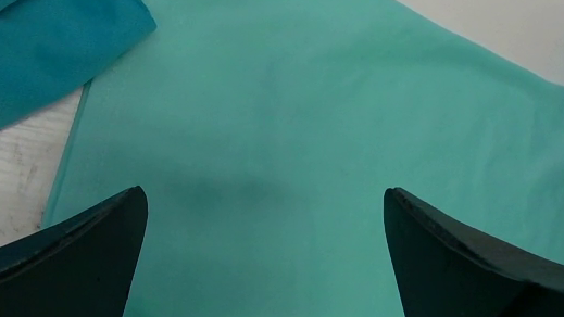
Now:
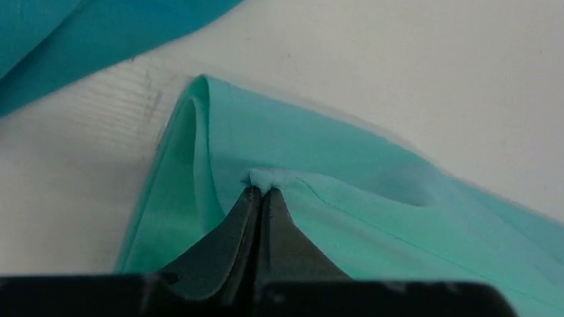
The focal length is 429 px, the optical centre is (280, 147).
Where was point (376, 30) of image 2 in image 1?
[294, 67]
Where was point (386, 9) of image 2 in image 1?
[303, 43]
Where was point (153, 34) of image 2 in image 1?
[8, 106]
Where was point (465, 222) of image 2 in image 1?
hidden
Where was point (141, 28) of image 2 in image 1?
out of view
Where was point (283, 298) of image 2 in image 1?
on the gripper
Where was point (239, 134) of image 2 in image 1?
hidden
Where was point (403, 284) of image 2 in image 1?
on the gripper
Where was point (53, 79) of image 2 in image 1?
out of view
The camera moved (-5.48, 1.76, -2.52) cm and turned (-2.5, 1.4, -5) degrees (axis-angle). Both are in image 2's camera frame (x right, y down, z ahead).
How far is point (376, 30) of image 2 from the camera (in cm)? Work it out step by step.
In image 1: (294, 67)
Lens distortion: small
Corrected for the turn = (294, 67) rotated by (2.5, -1.4, 5) degrees = (291, 49)
Shift in x = 291 - 376 = -85 px
Pixels from centre = 291 - 280 = 11 px
Depth = (focal length × move right - pixels from centre × move ahead) / shift = (429 × (-5.48) - 11 × (-2.52)) / (-85) = (-2350.92 - (-27.72)) / (-85) = -2323.2 / (-85) = 27.3 cm
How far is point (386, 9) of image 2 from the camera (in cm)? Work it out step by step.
In image 1: (303, 43)
Lens distortion: small
Corrected for the turn = (303, 43) rotated by (2.5, -1.4, 5) degrees = (303, 25)
Shift in x = 303 - 386 = -83 px
Pixels from centre = 303 - 280 = 23 px
Depth = (focal length × move right - pixels from centre × move ahead) / shift = (429 × (-5.48) - 23 × (-2.52)) / (-83) = (-2350.92 - (-57.96)) / (-83) = -2292.96 / (-83) = 27.6 cm
